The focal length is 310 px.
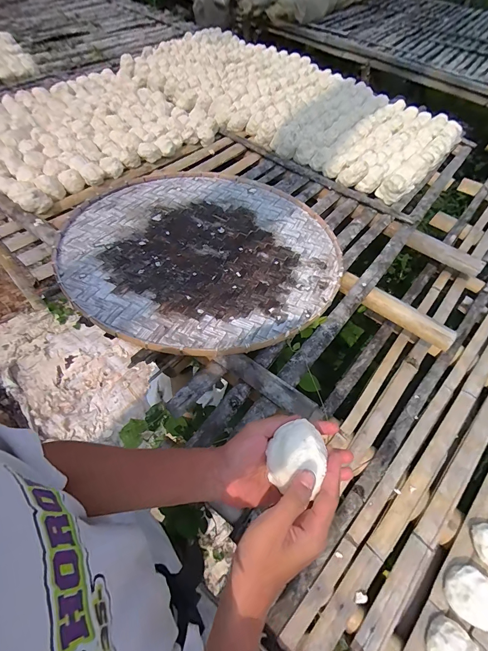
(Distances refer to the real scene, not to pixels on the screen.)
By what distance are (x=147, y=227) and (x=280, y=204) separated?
0.42 m

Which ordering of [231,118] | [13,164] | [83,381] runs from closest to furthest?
[13,164], [231,118], [83,381]

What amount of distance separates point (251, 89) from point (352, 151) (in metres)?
0.58

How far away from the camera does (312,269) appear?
0.83 meters

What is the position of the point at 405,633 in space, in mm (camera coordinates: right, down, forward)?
(303, 578, 593)

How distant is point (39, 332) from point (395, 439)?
1.74m

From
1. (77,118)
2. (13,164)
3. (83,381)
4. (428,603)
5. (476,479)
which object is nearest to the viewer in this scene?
(428,603)

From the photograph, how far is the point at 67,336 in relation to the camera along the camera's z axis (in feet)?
5.46

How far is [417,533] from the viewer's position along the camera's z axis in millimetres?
661

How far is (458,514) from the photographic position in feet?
2.23

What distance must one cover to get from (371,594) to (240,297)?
2.158 feet

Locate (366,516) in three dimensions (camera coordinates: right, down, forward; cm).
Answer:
(26.4, 41.1, 67.8)

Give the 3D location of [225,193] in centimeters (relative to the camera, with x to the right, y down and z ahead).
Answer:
(-6.2, -42.8, 101.8)

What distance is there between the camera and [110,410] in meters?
1.49

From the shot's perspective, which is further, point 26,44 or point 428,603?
point 26,44

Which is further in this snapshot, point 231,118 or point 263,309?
point 231,118

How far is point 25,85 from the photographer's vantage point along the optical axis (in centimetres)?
132.4

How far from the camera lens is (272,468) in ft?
1.16

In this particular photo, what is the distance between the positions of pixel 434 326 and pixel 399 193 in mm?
530

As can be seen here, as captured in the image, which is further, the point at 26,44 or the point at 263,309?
the point at 26,44

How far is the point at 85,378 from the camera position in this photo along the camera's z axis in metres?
1.57

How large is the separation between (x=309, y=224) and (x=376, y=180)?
1.186 feet

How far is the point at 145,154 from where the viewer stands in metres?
1.08
